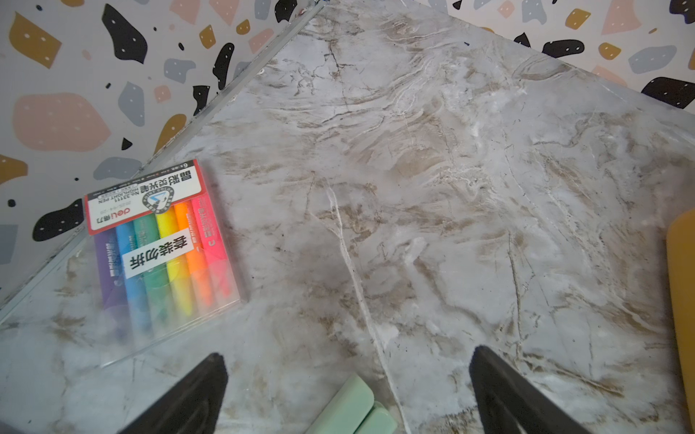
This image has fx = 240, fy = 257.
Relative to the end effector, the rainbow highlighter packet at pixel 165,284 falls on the left.
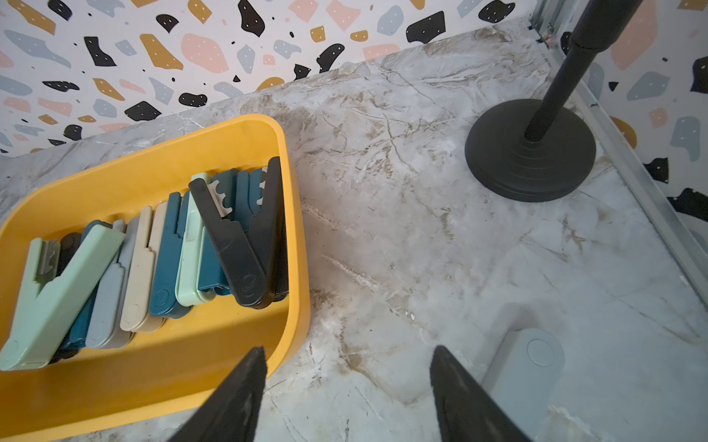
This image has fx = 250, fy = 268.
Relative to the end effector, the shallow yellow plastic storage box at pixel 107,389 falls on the left.
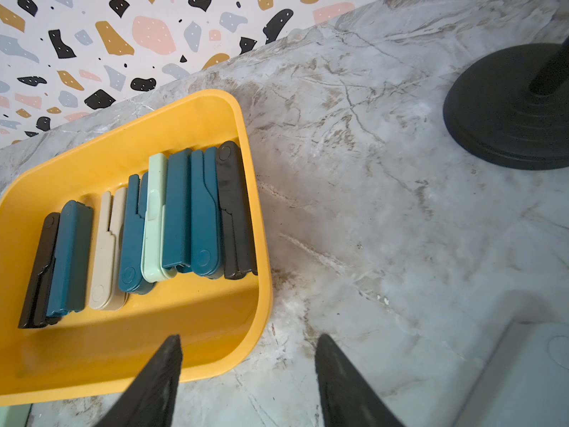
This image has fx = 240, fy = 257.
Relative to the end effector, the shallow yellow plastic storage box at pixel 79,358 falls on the left.
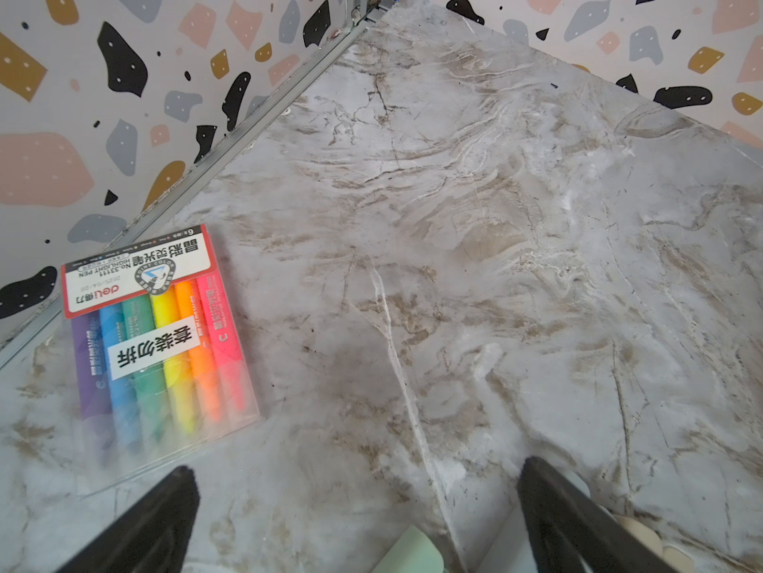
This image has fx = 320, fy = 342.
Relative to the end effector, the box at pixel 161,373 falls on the left.
